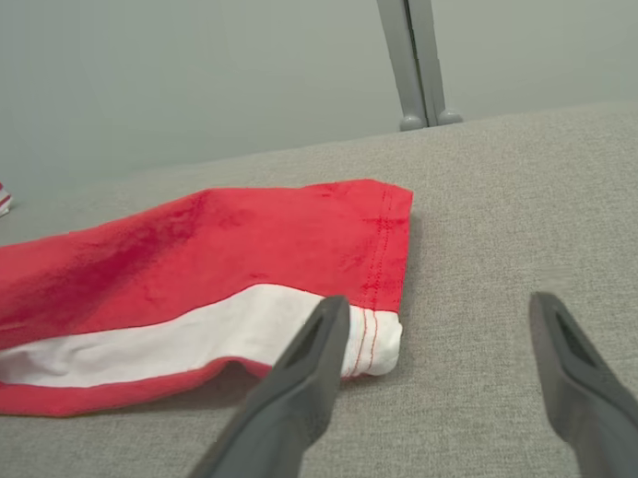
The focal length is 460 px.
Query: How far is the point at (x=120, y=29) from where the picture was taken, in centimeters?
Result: Around 80.9 cm
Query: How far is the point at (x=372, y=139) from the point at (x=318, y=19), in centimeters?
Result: Around 35.9 cm
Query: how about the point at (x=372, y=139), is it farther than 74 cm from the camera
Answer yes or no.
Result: No
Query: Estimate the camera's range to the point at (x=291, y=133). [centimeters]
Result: Around 84.6 cm
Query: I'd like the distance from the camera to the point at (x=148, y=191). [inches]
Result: Around 18.7 in
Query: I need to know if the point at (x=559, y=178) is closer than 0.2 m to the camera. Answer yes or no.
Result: No
